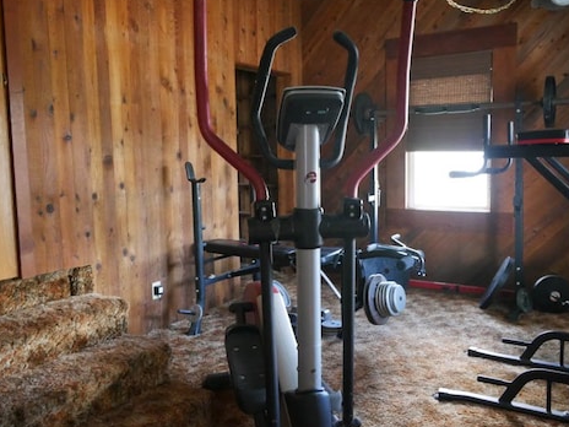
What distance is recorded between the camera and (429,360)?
2.86 meters

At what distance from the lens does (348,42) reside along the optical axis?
4.79ft

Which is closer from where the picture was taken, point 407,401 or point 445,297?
point 407,401

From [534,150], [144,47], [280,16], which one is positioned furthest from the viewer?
[280,16]

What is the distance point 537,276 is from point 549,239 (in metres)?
0.32

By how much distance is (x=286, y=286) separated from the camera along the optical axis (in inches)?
178

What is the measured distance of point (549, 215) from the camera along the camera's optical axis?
3943 millimetres

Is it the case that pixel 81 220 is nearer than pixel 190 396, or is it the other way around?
pixel 190 396

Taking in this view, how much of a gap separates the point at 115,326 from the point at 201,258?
96cm

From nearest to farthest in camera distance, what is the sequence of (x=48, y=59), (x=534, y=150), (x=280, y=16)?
(x=534, y=150) → (x=48, y=59) → (x=280, y=16)

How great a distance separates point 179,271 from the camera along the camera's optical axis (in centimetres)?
369

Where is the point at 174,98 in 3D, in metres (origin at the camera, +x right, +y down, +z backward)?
(-0.78, -0.81, -3.59)

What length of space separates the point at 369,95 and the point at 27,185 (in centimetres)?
309

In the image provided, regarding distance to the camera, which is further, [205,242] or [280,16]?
[280,16]

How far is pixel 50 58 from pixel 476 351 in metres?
2.90

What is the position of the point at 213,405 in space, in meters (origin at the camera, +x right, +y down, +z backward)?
(-0.33, 0.90, -2.38)

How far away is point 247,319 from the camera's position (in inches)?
98.4

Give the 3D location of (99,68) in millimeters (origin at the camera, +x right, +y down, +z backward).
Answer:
(-1111, -878, -3071)

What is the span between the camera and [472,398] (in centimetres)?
233

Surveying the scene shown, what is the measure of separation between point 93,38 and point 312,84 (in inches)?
95.8

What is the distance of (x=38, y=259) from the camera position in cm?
273

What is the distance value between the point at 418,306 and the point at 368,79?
7.13ft

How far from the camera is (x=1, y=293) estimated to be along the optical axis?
2496 mm
